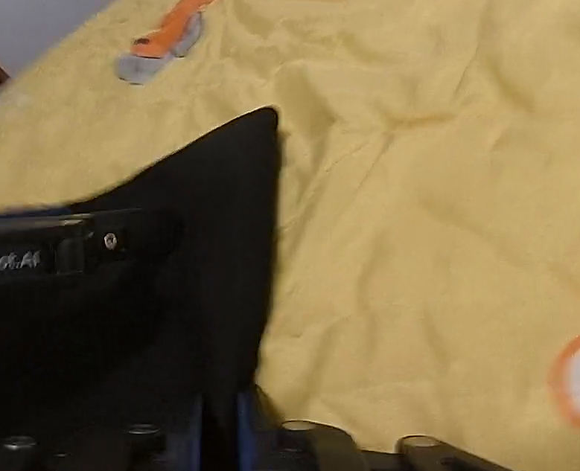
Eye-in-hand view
quick check: the point at (415,470) or the point at (505,400) closer to cam? point at (415,470)
I want to know how far the point at (281,51) is from the camera. Report lengths in millimeters. Digits only. 266
How far does the camera sit from the point at (251,455)? Report lengths in millimeters. Digits only. 94
dist the point at (505,400) to the point at (305,92)? Report lengths in millimeters. Digits only. 156
Can you tell how far the point at (126,372) is from the camera? Report lengths in millimeters. Digits only. 163
